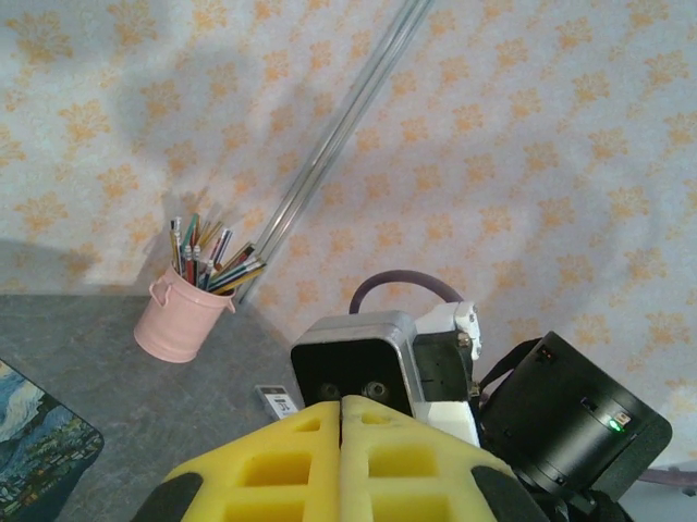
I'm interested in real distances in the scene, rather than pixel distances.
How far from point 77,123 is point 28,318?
23.2cm

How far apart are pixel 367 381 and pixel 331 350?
0.016 m

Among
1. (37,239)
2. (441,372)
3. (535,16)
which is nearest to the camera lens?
(441,372)

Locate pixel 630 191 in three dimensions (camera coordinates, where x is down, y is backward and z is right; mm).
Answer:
(-104, -626, 423)

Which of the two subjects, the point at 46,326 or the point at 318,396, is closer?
the point at 318,396

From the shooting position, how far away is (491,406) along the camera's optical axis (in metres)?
0.216

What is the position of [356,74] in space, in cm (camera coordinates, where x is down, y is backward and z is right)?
(-35.2, -80.0, 2.5)

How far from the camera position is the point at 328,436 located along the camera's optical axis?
0.073 m

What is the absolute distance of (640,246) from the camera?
0.616 m

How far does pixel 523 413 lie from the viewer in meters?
0.199

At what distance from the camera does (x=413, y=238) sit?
76.9 centimetres

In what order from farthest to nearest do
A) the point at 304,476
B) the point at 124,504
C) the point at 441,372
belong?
1. the point at 124,504
2. the point at 441,372
3. the point at 304,476

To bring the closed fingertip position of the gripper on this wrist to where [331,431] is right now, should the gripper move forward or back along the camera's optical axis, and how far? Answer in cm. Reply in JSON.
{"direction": "back", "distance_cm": 1.8}

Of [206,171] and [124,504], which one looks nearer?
[124,504]

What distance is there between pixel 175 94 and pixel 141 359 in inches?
13.66

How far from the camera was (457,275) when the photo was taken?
0.728 m

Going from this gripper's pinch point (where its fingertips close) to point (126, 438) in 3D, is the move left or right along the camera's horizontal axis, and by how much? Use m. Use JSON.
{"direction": "left", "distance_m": 0.218}

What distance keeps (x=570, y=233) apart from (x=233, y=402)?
21.90 inches

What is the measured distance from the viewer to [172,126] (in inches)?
22.92

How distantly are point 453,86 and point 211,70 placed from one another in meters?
0.417

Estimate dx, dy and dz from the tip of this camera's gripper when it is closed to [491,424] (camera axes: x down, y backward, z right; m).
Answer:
(0.045, -0.115, 0.071)

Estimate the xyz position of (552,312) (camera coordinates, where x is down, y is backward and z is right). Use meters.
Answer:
(0.079, -0.660, 0.324)

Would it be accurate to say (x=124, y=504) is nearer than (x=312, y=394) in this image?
No

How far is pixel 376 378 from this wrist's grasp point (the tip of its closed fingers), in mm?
54

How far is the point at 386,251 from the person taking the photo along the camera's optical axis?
790 millimetres

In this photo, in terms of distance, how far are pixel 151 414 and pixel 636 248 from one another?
2.242 ft

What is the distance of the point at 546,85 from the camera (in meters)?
0.688
